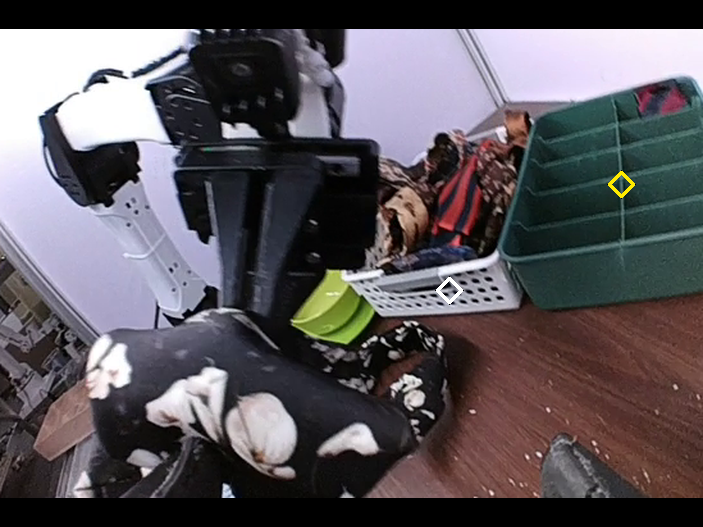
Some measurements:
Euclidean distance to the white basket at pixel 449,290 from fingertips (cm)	37.1
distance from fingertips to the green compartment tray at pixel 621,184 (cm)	39.7
